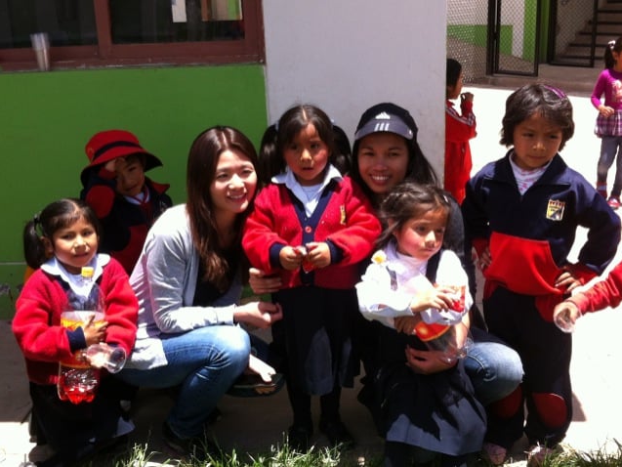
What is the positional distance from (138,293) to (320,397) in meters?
0.86

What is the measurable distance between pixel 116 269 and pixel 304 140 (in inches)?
34.0

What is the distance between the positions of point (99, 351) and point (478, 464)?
4.88ft

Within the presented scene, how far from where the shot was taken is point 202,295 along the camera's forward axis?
3041mm

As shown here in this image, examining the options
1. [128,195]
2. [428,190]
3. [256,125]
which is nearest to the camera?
[428,190]

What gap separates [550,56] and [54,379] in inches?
562

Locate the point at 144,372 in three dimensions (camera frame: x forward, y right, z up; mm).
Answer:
(2941, -637, -531)

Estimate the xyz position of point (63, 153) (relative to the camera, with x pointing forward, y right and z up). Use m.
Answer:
(4.09, -1.31, 0.42)

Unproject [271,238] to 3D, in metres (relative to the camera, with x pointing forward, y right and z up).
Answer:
(2.81, -0.14, -0.02)

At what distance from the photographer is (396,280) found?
2701 mm

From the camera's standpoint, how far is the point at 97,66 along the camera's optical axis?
13.1 feet

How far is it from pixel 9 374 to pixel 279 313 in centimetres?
159

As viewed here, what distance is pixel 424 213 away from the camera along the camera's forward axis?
8.72ft

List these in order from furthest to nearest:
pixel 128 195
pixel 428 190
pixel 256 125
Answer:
pixel 256 125 > pixel 128 195 > pixel 428 190

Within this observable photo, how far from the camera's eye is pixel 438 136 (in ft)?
12.7

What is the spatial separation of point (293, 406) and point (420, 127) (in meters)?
1.57

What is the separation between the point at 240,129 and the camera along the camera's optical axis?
157 inches

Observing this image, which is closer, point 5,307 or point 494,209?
point 494,209

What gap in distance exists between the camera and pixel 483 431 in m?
2.77

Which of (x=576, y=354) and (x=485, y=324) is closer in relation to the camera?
(x=485, y=324)

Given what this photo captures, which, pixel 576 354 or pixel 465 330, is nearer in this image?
pixel 465 330

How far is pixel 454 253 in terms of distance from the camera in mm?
2827

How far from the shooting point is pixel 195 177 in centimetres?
292
